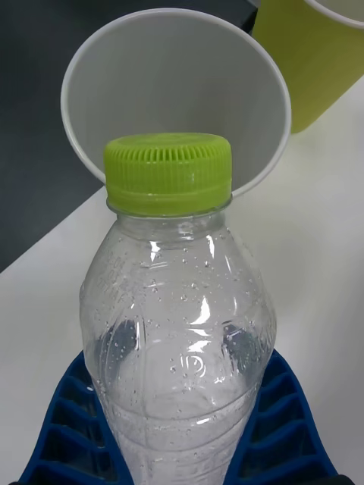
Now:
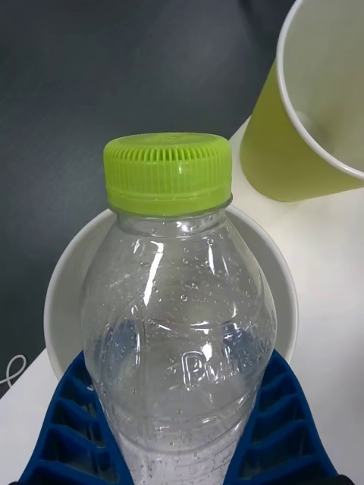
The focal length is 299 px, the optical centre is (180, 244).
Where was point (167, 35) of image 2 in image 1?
[181, 4]
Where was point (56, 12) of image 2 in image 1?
out of view
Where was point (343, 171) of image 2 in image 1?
[328, 16]
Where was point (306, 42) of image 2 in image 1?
out of view
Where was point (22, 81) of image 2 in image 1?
[54, 25]
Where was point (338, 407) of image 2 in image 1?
[335, 327]
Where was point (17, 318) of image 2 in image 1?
[17, 214]
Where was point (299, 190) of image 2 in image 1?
[292, 92]
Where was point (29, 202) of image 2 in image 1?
[45, 117]
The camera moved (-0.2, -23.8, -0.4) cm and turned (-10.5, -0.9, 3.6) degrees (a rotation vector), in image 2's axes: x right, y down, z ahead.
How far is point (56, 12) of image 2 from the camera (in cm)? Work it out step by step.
Match in image 1: out of view, so can't triangulate
Depth by eye ≈ 51.5 cm
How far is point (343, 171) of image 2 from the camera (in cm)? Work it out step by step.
Match in image 1: (328, 16)
Lens distortion: small
With the camera's turn undone = (328, 16) rotated by (10.5, 0.9, -3.6) degrees = (343, -101)
Disparity in y = -101 - 171 = -272 px
Pixels from centre = -101 - 244 = -345 px
Depth = (focal length × move down - pixels from centre × move ahead) / disparity = (299 × (-23.8) - (-345) × (-0.4)) / (-272) = (-7116.2 - 138) / (-272) = -7254.2 / (-272) = 26.7 cm
